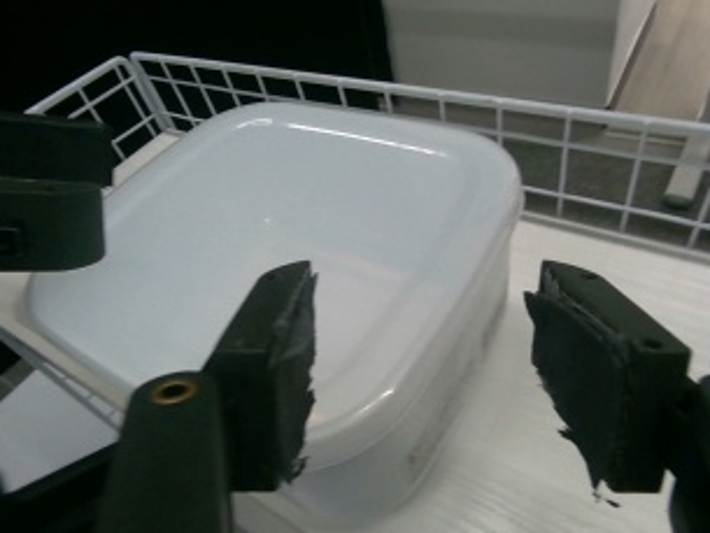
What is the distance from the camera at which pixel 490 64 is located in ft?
5.16

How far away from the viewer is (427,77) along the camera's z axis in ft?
5.71

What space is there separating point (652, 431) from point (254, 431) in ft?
0.19

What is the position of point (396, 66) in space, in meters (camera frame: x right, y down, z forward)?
(0.149, -0.699, 1.764)

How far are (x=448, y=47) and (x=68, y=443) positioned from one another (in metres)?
1.55

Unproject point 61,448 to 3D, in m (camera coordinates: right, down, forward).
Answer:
(-0.244, 0.152, 0.430)

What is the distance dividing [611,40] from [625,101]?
319mm

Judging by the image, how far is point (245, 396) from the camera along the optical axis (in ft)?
0.23

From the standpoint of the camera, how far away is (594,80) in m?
1.44

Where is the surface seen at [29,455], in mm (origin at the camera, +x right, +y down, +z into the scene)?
(-271, 158, 431)

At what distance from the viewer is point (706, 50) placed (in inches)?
66.26

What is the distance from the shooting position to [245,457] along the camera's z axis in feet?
0.23

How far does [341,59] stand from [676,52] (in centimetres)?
117.2

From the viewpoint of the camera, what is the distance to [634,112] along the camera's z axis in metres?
1.54

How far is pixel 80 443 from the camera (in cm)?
42.9

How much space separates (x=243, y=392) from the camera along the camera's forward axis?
0.07m

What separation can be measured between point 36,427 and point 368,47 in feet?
5.15

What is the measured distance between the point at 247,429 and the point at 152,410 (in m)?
0.01
